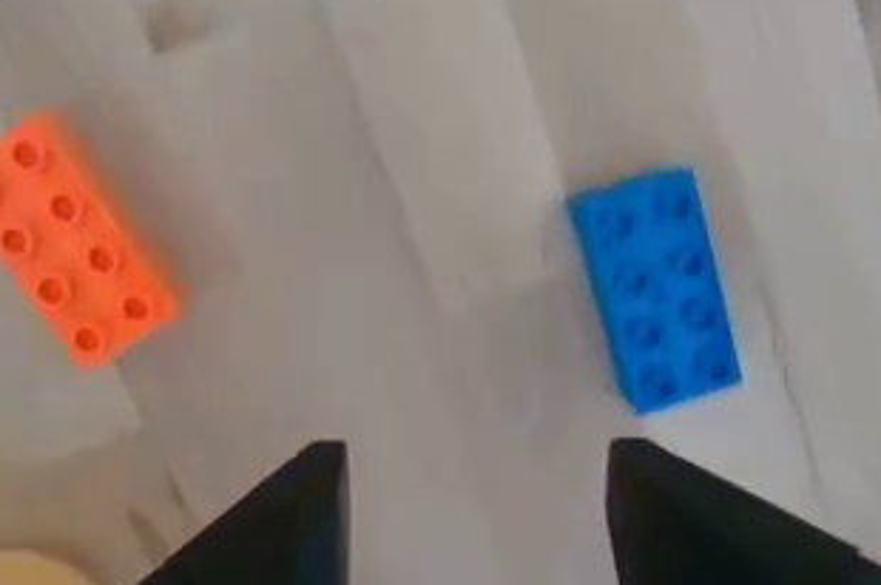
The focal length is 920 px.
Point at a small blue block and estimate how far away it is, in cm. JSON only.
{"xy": [643, 228], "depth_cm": 25.1}
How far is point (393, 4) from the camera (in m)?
0.253
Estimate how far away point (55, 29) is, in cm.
25.1
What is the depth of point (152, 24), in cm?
25.2
